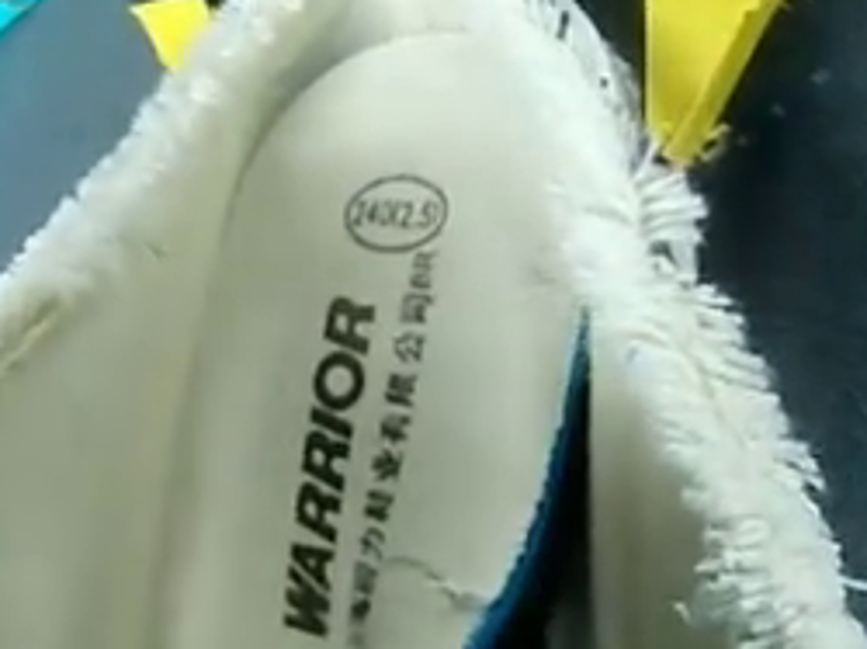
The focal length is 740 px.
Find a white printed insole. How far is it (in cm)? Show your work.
Position in the image: (372, 414)
Edges: (199, 359), (554, 440)
Size in pixels = sqrt((554 - 199)**2 + (440 - 359)**2) = 364 px
Actual size ~ 5.1 cm
Depth = focal length * actual size / size in pixels = 740 * 5.1 / 364 = 10.4 cm
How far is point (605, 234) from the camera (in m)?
0.081
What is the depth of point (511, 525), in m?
0.093
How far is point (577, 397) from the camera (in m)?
0.090
